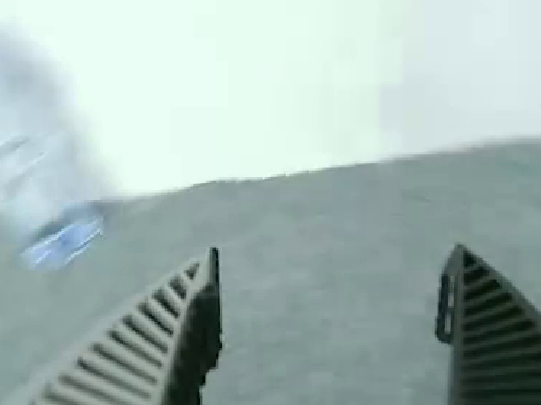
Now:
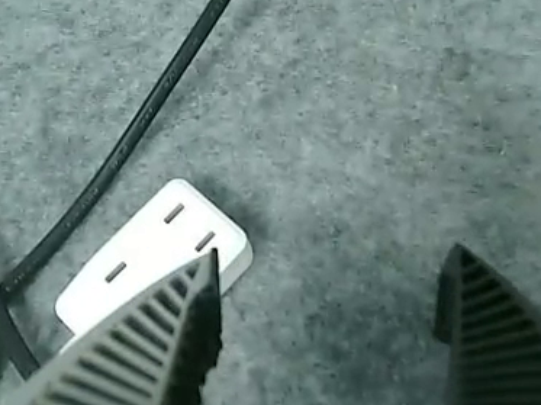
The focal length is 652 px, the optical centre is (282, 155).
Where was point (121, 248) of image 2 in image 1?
out of view
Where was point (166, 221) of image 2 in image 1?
out of view
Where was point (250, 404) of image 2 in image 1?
out of view
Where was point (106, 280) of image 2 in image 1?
out of view
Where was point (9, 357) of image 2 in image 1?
out of view
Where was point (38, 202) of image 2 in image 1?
out of view
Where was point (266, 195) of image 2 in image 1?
out of view
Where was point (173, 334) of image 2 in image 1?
on the gripper
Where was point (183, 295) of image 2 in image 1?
on the gripper
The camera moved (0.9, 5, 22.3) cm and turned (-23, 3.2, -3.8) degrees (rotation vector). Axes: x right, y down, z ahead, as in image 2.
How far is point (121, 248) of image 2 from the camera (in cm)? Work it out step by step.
In image 1: out of view, so can't triangulate
Estimated depth ≈ 17.6 cm
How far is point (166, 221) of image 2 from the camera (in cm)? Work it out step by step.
In image 1: out of view, so can't triangulate
Estimated depth ≈ 17.9 cm
